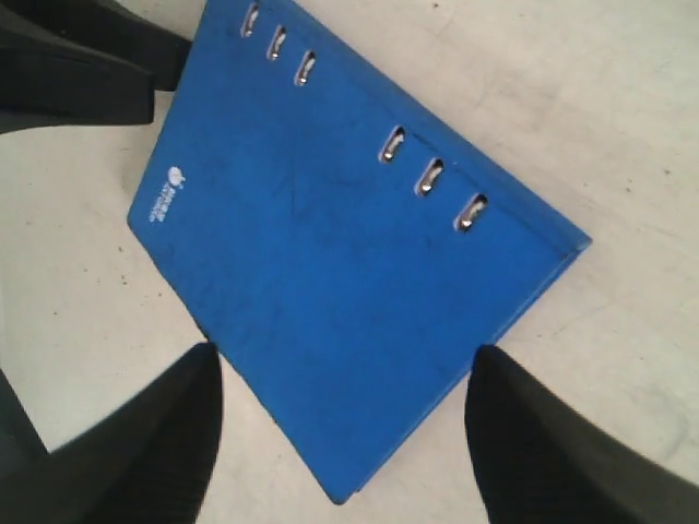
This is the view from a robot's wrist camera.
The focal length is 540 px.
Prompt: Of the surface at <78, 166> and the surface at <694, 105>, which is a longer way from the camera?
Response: the surface at <78, 166>

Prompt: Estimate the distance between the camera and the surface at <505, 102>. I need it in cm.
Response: 18.7 cm

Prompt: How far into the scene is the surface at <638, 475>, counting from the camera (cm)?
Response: 7.0 cm

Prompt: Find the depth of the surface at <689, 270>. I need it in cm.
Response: 15.8 cm

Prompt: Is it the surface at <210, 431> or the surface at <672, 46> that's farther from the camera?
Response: the surface at <672, 46>

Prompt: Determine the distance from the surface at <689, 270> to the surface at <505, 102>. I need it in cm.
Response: 7.8 cm

